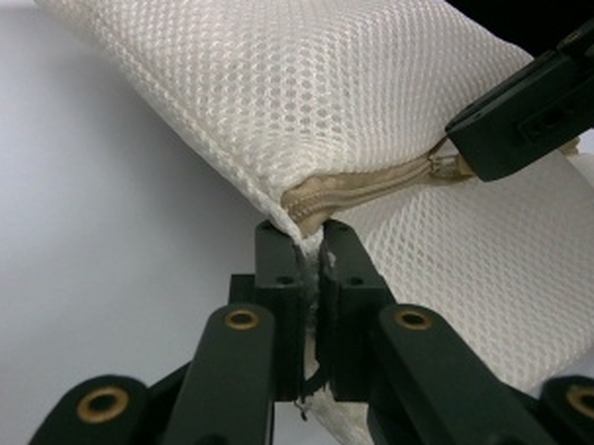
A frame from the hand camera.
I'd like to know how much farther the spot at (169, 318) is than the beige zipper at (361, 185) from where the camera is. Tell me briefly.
Estimated 1.1 inches.
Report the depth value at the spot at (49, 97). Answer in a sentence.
I'd say 8.8 inches.
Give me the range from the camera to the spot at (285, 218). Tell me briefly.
Estimated at 4.1 inches.
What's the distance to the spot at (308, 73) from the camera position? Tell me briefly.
Roughly 5.0 inches from the viewpoint.
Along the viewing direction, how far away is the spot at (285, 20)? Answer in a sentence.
That's 6.0 inches.
